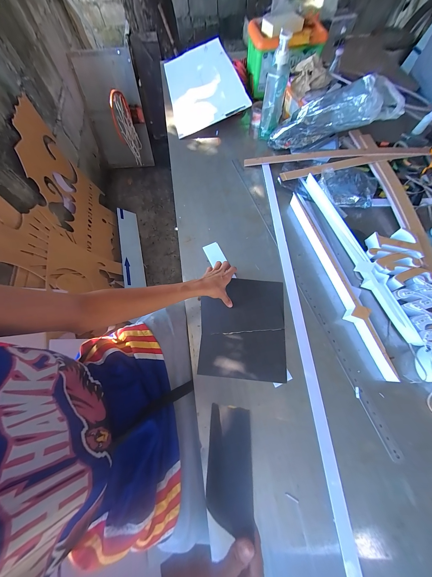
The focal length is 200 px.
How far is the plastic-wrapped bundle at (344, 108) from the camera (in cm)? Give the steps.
Opposite edges: (267, 143), (404, 98)
Physical size: about 51.0 cm
Size in pixels = sqrt((404 - 267)^2 + (143 - 98)^2) = 144 px
Distance = focal length * physical size / size in pixels = 200 * 51.0 / 144 = 70.8 cm
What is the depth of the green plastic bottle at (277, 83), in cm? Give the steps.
Opposite edges: (287, 30), (265, 140)
Physical size: about 39.8 cm
Size in pixels = sqrt((287 - 265)^2 + (140 - 30)^2) = 112 px
Distance = focal length * physical size / size in pixels = 200 * 39.8 / 112 = 71.1 cm
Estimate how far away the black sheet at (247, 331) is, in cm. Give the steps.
Opposite edges: (242, 279), (242, 379)
Physical size: about 28.0 cm
Size in pixels = 379 - 279 = 100 px
Distance = focal length * physical size / size in pixels = 200 * 28.0 / 100 = 56.0 cm
